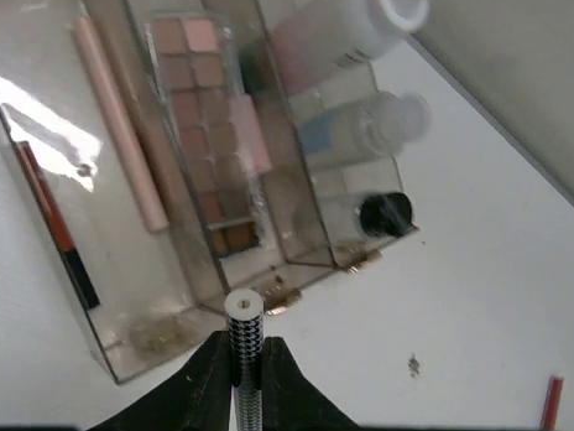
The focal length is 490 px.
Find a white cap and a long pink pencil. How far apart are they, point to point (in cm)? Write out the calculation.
White cap: at (374, 17), depth: about 23.6 cm
Long pink pencil: at (120, 126), depth: about 29.7 cm
Offset across the image: about 14.7 cm
Depth offset = 29.7 - 23.6 = 6.1 cm
Total distance = sqrt(offset across the image^2 + depth offset^2) = sqrt(14.7^2 + 6.1^2) = 15.9 cm
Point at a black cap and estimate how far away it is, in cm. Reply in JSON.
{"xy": [384, 213], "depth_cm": 30.3}
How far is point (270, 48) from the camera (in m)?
0.29
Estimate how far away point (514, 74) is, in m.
0.45
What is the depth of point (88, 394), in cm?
30.7
